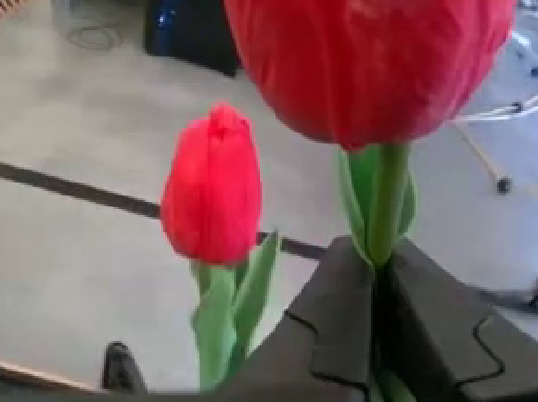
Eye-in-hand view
Suppose the red tulip near (210, 212) gets packed so it sits right over the stem near (390, 180). In the photo, does the red tulip near (210, 212) move left or right? right
Which direction would be a mistaken instruction for sliding from the stem near (390, 180) over to the red tulip near (210, 212) in this image, left or right? right
If this photo were converted to a disparity image with closer points shown lighter, which would be darker, the stem near (390, 180) or the red tulip near (210, 212)? the red tulip
